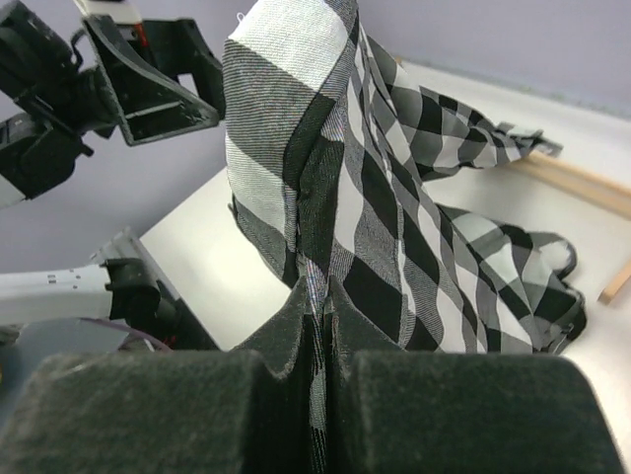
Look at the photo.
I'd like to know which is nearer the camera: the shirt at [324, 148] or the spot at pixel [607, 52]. That would be the shirt at [324, 148].
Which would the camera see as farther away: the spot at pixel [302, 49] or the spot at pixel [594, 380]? The spot at pixel [594, 380].
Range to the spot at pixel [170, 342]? Approximately 24.5 inches.
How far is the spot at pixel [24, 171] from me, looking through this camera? Roughly 14.9 inches from the viewpoint.
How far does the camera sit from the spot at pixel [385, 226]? 6.6 inches or so.
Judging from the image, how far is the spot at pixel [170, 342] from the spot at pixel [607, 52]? I'd say 32.9 inches.
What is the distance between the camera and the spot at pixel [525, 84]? The spot at pixel [525, 84] sits about 29.3 inches away.
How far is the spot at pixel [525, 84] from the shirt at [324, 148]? approx 30.6 inches
